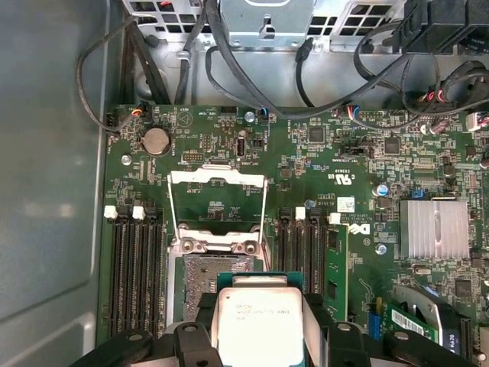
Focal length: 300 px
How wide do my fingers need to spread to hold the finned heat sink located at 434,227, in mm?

46 mm

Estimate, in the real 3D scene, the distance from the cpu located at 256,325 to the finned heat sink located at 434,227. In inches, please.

5.9 in

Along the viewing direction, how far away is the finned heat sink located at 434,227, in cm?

21.5 cm

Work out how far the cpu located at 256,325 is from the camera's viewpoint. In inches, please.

6.1 in

